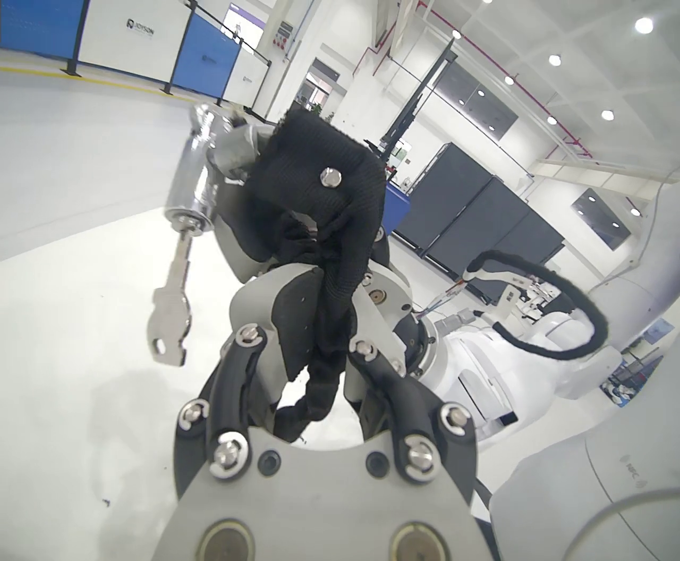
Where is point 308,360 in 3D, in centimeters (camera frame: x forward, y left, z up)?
(11.8, 0.8, -3.5)

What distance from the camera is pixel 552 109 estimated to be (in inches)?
201.85

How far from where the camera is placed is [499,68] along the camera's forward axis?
494.8cm

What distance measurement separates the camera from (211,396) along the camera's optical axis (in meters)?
0.073

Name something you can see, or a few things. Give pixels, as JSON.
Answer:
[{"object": "silver key", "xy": [170, 313]}, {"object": "silver lock cylinder", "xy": [191, 171]}]

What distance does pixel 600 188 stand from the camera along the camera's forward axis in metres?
4.901

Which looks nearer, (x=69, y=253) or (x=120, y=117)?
(x=69, y=253)

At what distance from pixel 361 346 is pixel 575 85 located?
719.1 cm

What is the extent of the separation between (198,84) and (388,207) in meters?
4.422

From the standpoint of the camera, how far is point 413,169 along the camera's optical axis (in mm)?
5506

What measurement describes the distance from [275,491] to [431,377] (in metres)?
0.148

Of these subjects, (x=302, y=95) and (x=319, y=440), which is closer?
(x=319, y=440)

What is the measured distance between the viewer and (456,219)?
3915 mm

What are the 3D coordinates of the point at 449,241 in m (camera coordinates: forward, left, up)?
(4.095, -2.027, 0.697)

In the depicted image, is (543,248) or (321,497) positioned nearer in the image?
(321,497)

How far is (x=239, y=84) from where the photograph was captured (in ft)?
14.508

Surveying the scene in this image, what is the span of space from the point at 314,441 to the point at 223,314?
8.21 inches

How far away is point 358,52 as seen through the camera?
5.312m
